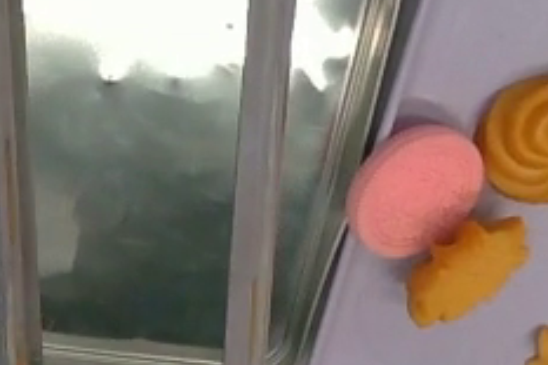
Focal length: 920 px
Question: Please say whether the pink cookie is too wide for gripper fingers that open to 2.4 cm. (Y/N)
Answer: Y

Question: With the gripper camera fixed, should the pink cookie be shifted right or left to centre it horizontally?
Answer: left

